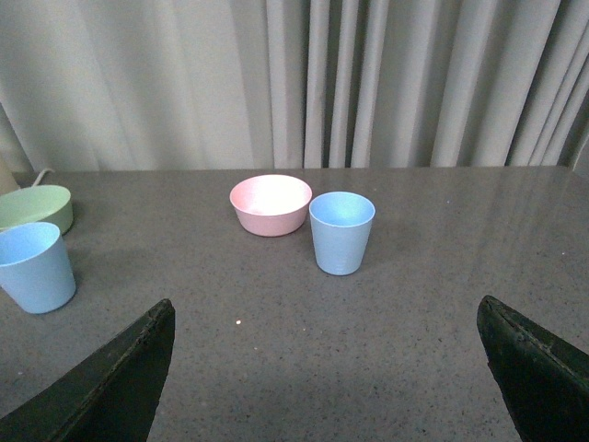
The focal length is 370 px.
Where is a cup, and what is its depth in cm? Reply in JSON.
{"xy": [342, 215], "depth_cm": 46.5}
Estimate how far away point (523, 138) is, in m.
0.662
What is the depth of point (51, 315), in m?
0.401
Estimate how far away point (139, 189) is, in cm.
64.4
